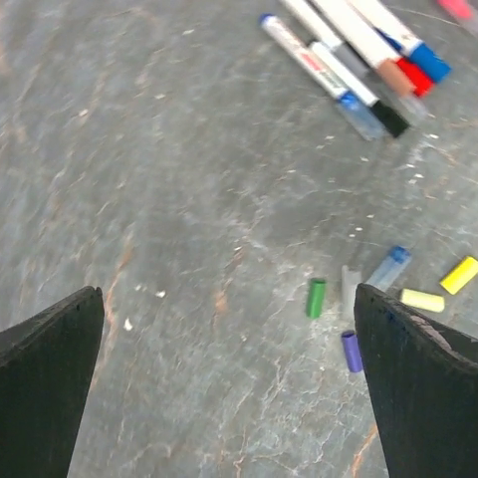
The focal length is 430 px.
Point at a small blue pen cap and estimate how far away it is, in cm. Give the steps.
Position in the image: (423, 57)
Edges: (415, 49), (444, 76)
Size in pixels = √((444 − 415)² + (76 − 49)²) = 40 px
Real size ≈ 2.9 cm
Distance = focal length × real size / size in pixels = 430 × 2.9 / 40 = 31.2 cm
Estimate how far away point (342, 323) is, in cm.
35.8
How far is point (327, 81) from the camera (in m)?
0.335
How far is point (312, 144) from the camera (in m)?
0.352
